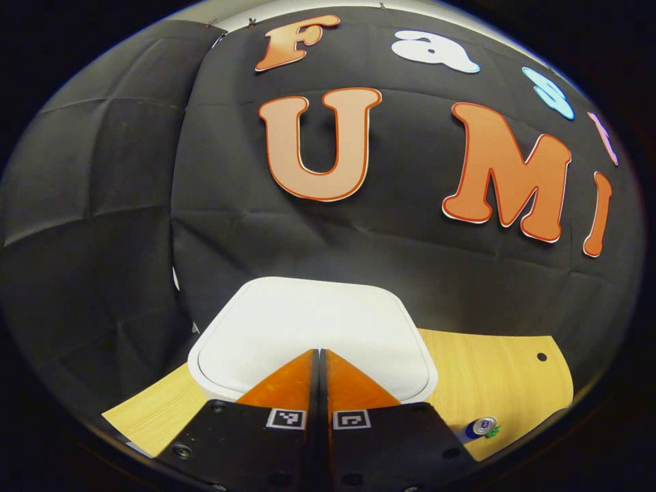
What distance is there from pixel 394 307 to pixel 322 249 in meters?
0.379

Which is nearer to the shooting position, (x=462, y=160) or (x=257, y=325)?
(x=257, y=325)

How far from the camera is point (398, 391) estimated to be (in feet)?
0.436

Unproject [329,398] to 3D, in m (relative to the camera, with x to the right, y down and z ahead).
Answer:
(0.002, 0.087, 0.085)

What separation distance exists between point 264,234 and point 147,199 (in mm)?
443

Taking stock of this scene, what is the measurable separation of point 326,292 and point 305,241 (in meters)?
0.353

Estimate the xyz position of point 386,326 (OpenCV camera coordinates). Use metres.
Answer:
(0.069, 0.105, 0.232)

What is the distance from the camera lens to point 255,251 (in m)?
0.697

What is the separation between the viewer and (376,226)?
54.2 cm

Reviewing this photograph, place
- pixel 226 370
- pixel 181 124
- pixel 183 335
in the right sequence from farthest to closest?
pixel 183 335 > pixel 181 124 > pixel 226 370

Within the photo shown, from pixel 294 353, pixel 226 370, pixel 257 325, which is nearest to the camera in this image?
pixel 226 370

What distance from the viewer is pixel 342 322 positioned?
0.772 feet

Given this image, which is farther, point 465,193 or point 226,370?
point 465,193

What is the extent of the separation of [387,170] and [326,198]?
0.175 m

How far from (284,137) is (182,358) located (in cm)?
106.2

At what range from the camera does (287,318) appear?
0.230m

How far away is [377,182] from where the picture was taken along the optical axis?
1.620 ft

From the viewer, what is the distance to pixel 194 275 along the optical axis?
74.4 centimetres

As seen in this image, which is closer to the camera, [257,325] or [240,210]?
[257,325]

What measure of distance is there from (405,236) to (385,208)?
3.64 inches

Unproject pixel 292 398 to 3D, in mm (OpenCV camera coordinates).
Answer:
(-17, 86, 83)

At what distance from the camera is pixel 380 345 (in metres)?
0.198

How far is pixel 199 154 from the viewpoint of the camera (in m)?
0.589
